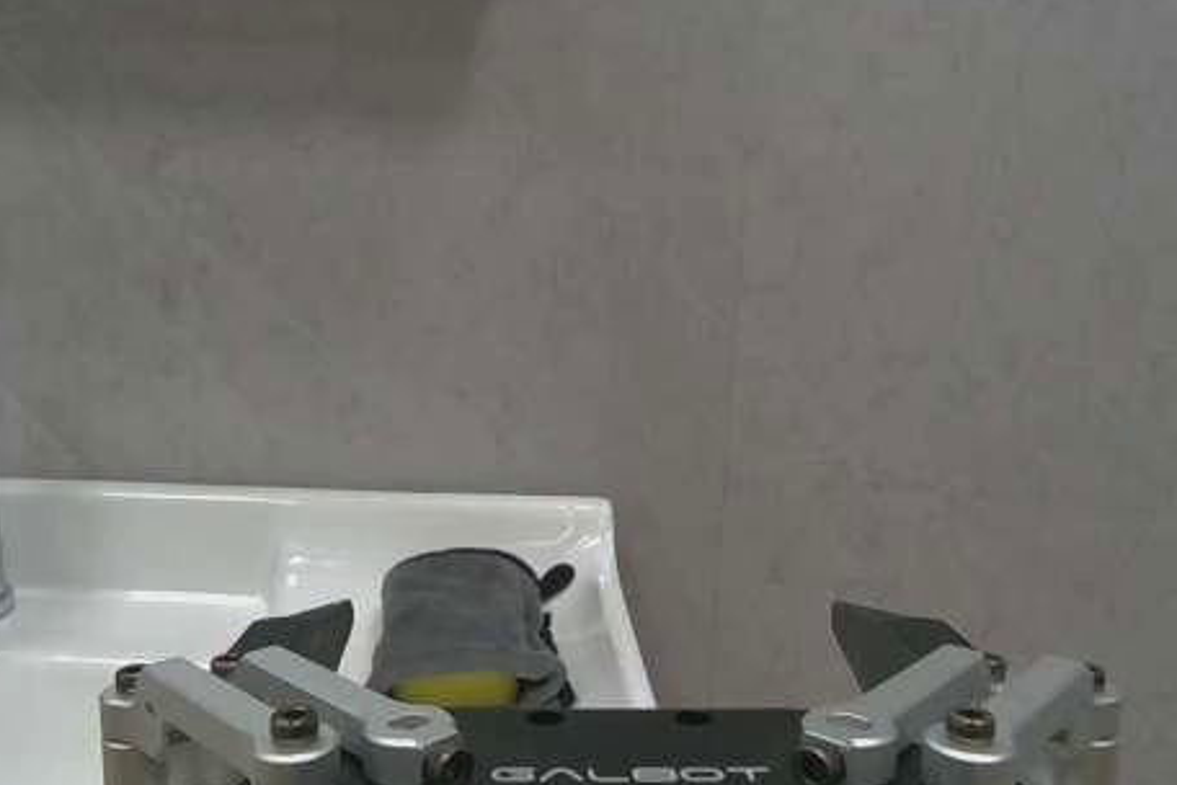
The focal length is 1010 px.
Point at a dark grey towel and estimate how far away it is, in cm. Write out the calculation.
Location: (463, 608)
Edges: (385, 617), (542, 629)
Apparent span = sqrt((542 - 385)**2 + (629 - 617)**2) = 157 px
Physical span ~ 8.6 cm
Depth = focal length * physical span / apparent span = 1010 * 8.6 / 157 = 55.3 cm
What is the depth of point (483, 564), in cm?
59.9
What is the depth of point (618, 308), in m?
0.69
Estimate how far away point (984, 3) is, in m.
0.67
